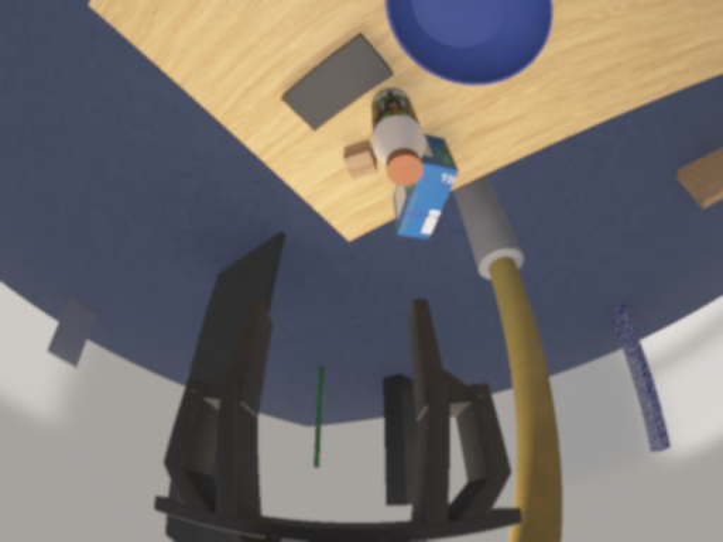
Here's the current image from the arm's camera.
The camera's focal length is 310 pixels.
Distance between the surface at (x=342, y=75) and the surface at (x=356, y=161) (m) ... 0.108
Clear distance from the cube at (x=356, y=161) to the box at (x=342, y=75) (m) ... 0.047
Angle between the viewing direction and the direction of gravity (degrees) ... 51
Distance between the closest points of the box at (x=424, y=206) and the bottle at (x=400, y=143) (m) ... 0.020
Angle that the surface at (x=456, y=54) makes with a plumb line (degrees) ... 46
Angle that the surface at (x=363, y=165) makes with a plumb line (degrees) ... 90
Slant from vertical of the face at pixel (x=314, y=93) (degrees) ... 90
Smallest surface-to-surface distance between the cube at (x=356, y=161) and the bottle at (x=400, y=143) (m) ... 0.029
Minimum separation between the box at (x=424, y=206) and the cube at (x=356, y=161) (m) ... 0.036
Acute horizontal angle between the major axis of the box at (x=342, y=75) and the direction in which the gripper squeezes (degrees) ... 38
